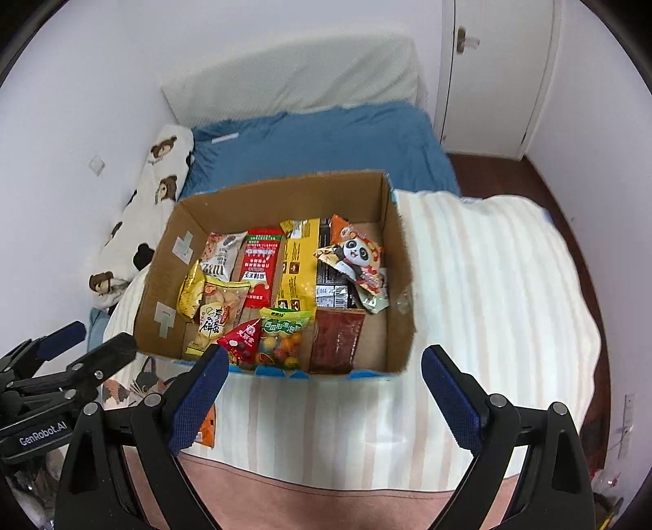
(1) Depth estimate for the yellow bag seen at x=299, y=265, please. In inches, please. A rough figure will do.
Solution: 14 in
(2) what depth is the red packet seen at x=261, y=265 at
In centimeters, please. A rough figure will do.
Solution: 41 cm
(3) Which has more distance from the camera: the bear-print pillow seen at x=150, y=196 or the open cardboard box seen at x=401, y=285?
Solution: The bear-print pillow
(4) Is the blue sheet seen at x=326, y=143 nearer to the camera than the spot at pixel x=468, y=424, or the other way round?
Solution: The spot at pixel x=468, y=424
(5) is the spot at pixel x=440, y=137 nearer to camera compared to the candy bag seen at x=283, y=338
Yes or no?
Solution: No
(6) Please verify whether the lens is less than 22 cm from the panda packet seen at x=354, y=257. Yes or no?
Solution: No
